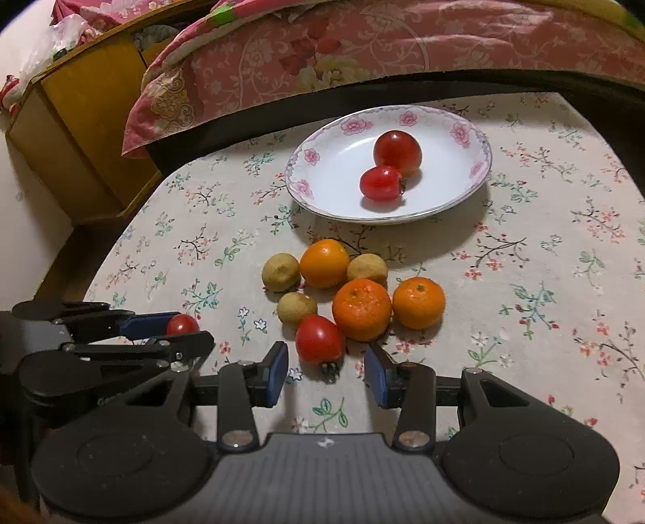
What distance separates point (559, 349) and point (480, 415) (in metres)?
0.132

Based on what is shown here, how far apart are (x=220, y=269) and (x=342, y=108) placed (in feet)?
0.823

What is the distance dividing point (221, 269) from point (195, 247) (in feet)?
0.183

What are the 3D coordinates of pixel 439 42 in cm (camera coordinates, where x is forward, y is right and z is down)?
(23.4, 12.5, -26.2)

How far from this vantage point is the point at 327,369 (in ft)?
0.591

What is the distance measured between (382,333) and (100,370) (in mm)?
163

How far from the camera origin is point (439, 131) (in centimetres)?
26.2

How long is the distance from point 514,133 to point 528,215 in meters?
0.135

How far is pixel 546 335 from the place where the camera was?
14.7 centimetres

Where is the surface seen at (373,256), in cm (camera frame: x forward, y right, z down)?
(19.5, 3.1, -1.6)

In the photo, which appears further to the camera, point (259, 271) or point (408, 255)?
point (259, 271)

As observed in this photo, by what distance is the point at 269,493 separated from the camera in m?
0.041

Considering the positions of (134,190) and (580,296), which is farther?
(134,190)

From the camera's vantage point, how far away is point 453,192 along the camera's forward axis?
0.217m

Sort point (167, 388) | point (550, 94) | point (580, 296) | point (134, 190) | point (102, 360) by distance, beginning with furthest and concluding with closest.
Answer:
point (134, 190)
point (550, 94)
point (580, 296)
point (102, 360)
point (167, 388)

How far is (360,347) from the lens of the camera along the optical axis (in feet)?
0.604

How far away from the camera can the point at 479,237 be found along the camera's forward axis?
0.665 feet

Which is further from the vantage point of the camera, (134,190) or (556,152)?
(134,190)

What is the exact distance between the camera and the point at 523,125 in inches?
10.18

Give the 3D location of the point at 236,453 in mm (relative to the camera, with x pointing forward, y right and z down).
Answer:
(53, -19, 36)

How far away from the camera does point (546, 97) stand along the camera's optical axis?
22.9 cm

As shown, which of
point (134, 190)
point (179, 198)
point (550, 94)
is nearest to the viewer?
point (550, 94)

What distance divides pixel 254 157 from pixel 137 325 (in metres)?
0.271
